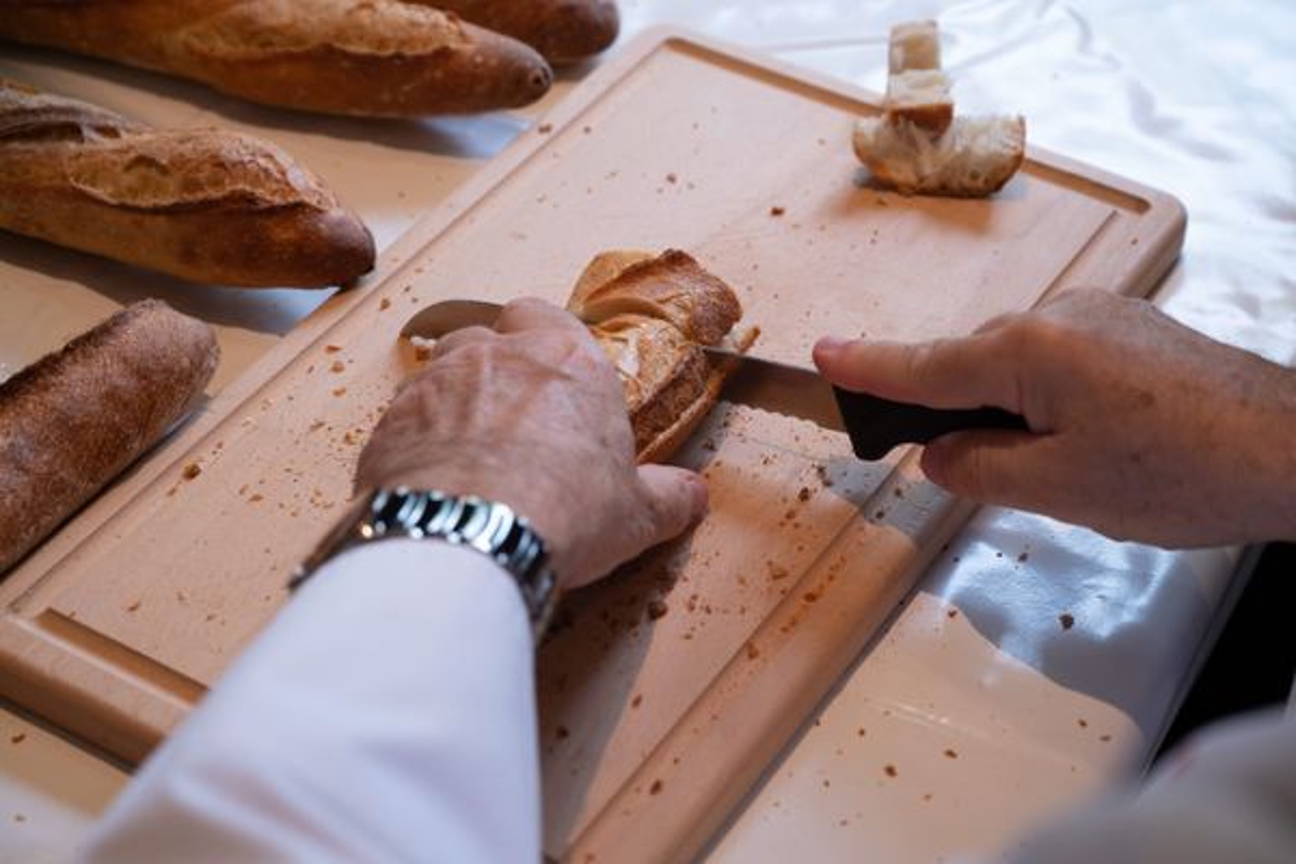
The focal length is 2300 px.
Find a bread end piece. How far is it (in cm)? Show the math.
Location: (942, 156)
Edges: (856, 154), (1024, 154)
Span in pixels = 1024 - 856 = 168 px
Physical span ≈ 8.0 cm
Distance = focal length · physical span / span in pixels = 2300 · 8.0 / 168 = 109.5 cm
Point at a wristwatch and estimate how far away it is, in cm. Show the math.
Location: (452, 530)
Edges: (344, 517), (547, 558)
Span in pixels = √((547 - 344)² + (558 - 517)²) = 207 px
Physical span ≈ 7.1 cm
Distance = focal length · physical span / span in pixels = 2300 · 7.1 / 207 = 78.9 cm
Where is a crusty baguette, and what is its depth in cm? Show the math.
Location: (659, 338)
Edges: (638, 251), (683, 441)
Span in pixels = √((683 - 638)² + (441 - 251)²) = 195 px
Physical span ≈ 8.2 cm
Distance = focal length · physical span / span in pixels = 2300 · 8.2 / 195 = 96.7 cm
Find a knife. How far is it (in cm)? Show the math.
Location: (780, 392)
Edges: (417, 314), (1022, 430)
Span in pixels = √((1022 - 417)² + (430 - 314)²) = 616 px
Physical span ≈ 25.4 cm
Distance = focal length · physical span / span in pixels = 2300 · 25.4 / 616 = 94.8 cm
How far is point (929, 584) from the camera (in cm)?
94.1
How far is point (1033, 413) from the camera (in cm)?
88.0
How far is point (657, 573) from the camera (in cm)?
91.4
